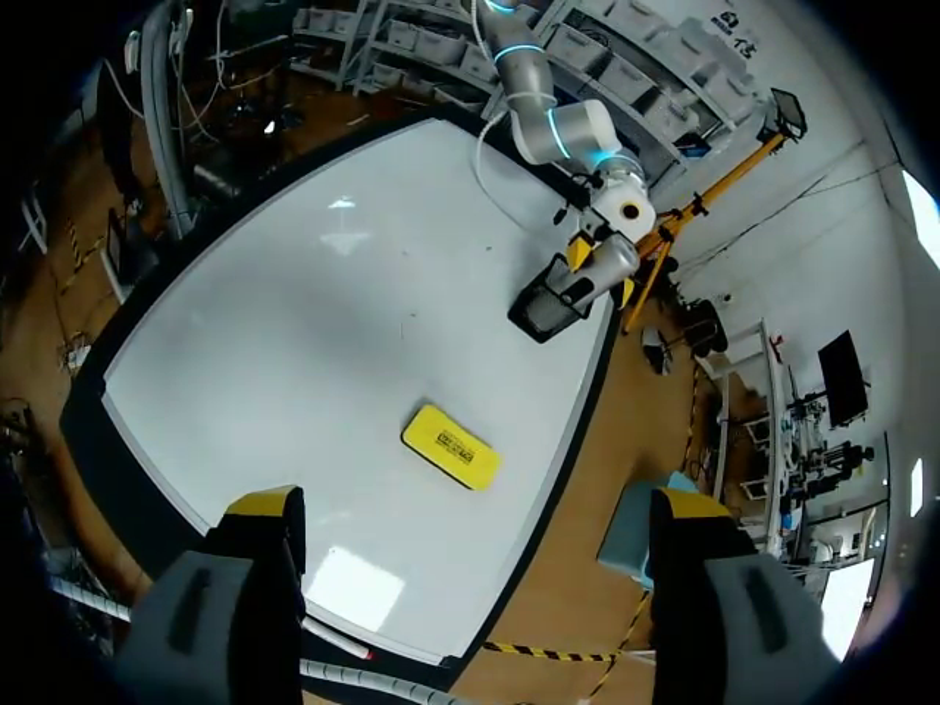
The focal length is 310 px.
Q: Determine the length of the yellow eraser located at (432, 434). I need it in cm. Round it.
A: 11 centimeters
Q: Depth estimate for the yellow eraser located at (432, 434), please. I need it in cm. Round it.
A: 32 centimeters
